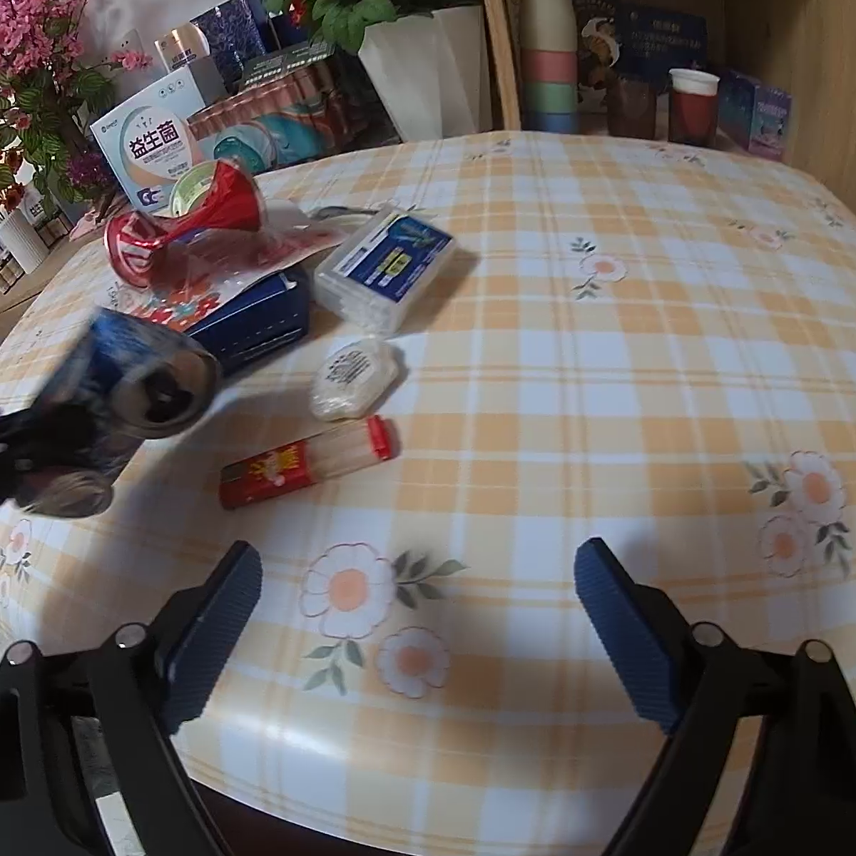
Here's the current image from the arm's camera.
<question>Let me know the length of the small packet @ x=354, y=379. I need it in cm.</question>
<answer>~5.0 cm.</answer>
<question>I need the actual distance from the box @ x=143, y=137 to the small packet @ x=354, y=379, not the on-screen one. I need it in cm.</question>
<answer>~72.2 cm.</answer>
